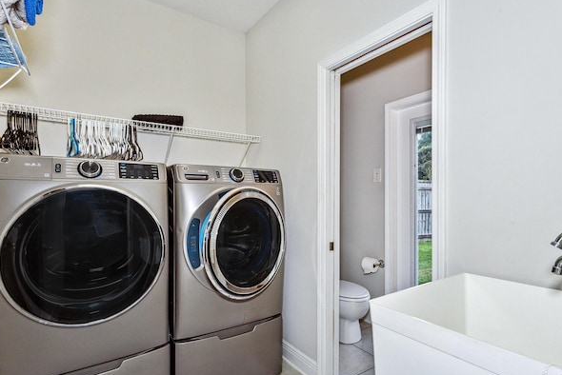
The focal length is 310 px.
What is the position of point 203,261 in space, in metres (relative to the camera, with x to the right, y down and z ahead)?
(-0.41, 0.39, 1.66)

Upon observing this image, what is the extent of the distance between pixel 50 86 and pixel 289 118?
1533 millimetres

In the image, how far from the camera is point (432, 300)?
1018 millimetres

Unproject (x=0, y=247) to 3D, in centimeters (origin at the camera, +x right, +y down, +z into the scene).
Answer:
(-111, 24, 126)

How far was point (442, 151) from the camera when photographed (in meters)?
1.25

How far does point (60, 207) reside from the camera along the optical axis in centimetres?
138

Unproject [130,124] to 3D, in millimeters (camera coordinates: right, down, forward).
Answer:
(-979, -414, 2069)

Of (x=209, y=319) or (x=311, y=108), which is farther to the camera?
(x=311, y=108)

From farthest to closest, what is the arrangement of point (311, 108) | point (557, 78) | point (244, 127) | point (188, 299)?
point (244, 127), point (311, 108), point (188, 299), point (557, 78)

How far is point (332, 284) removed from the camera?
1916mm

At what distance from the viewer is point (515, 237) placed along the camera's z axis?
104cm

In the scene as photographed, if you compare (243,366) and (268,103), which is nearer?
(243,366)

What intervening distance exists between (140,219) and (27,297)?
53 centimetres

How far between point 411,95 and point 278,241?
5.22 ft

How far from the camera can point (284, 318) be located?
227 cm

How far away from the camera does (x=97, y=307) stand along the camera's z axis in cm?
145

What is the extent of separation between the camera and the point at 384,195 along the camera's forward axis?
266 centimetres

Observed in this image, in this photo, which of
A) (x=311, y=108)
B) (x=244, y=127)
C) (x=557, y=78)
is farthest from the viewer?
(x=244, y=127)

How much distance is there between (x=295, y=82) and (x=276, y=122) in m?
0.34

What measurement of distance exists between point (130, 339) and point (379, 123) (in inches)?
93.9

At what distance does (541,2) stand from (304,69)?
1.29 meters

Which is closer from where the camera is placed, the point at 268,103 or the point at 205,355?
the point at 205,355

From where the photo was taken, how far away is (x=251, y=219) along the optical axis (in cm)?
187
